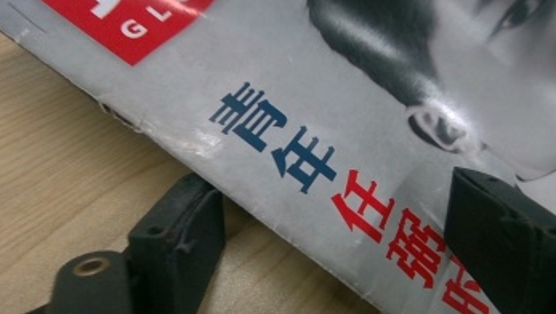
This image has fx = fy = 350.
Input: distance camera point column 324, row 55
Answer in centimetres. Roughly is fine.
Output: Around 11 cm
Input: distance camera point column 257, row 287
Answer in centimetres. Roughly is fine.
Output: Around 10 cm
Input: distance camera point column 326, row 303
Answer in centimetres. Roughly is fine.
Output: Around 10 cm
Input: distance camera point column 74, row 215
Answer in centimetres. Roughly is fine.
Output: Around 10 cm
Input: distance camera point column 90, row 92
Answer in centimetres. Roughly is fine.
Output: Around 8 cm
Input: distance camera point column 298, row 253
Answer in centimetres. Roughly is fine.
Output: Around 11 cm
